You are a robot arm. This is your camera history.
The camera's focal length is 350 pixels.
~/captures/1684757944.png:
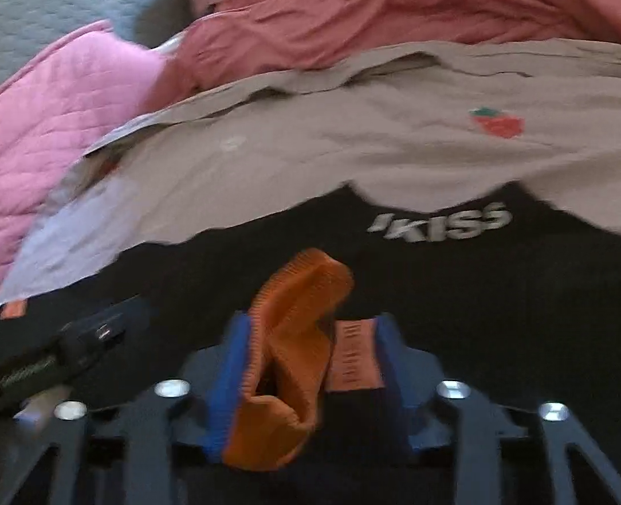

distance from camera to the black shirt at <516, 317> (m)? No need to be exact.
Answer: Roughly 0.16 metres from the viewpoint.
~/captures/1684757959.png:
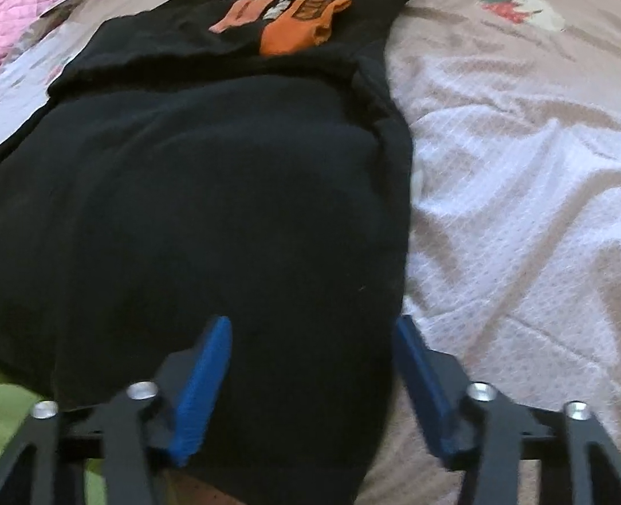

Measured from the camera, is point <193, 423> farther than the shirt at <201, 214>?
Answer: No.
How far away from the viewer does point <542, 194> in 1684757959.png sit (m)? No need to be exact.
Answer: 0.14 metres or so.
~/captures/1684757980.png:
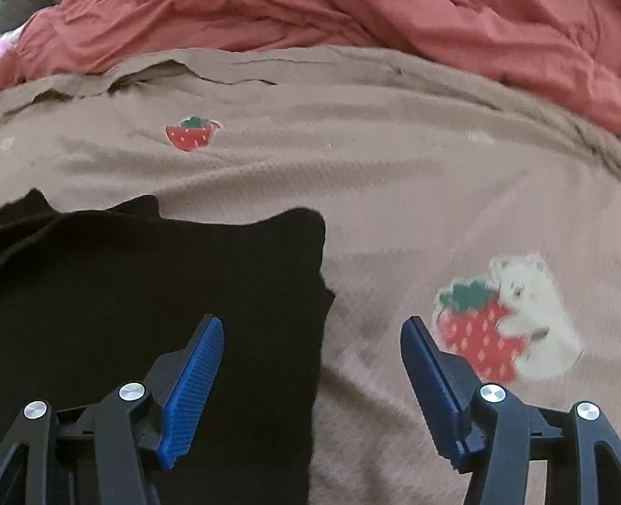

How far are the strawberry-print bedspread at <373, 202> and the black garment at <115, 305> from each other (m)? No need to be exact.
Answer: Estimated: 0.18 metres.
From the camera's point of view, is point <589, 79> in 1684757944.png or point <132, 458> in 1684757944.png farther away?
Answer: It would be point <589, 79> in 1684757944.png.
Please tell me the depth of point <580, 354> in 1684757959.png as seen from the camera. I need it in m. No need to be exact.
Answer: Point <580, 354> in 1684757959.png sits about 0.11 metres away.
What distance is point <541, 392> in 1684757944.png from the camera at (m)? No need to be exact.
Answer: Roughly 0.13 metres.
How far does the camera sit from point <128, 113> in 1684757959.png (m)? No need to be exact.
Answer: Its depth is about 0.23 metres.
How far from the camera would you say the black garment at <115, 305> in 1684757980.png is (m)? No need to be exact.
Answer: Looks like 0.17 metres.
